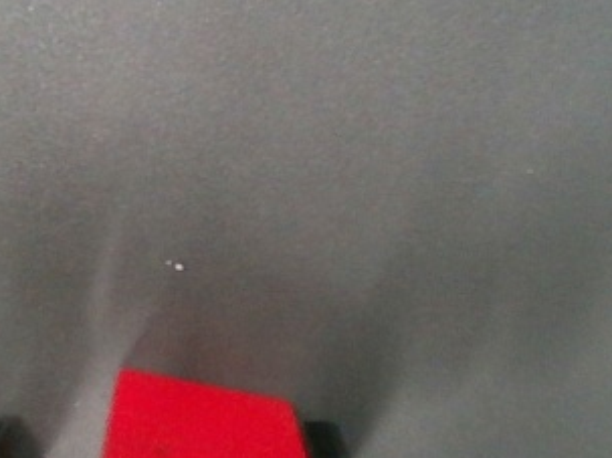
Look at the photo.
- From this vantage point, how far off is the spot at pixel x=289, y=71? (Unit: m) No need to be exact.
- Looks like 0.14 m.
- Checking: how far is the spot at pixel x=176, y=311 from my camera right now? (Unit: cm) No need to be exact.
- It's about 15 cm away.
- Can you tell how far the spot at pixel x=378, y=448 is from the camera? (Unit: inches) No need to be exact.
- Depth: 6 in.
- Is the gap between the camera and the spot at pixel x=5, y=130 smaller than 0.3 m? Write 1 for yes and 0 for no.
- 1
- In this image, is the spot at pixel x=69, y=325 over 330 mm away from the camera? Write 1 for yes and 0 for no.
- 0
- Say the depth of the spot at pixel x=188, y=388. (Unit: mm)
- The camera is 150 mm from the spot at pixel x=188, y=388.
